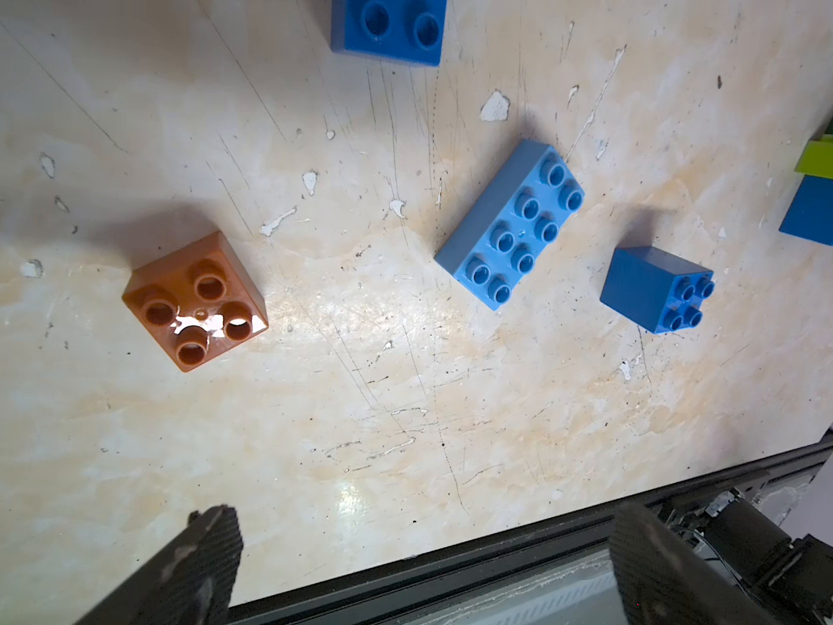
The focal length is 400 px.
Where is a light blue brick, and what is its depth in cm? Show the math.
Position in the image: (533, 194)
Opposite edges: (480, 196), (545, 246)
Apparent size = √((545 - 480)² + (246 - 196)²) = 82 px
Actual size ≈ 3.5 cm
Depth = focal length · actual size / apparent size = 400 · 3.5 / 82 = 17.1 cm
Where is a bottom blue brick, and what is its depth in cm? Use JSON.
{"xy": [832, 207], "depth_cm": 26.5}
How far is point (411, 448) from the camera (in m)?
0.226
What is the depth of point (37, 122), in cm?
11.0
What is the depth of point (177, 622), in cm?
7.6
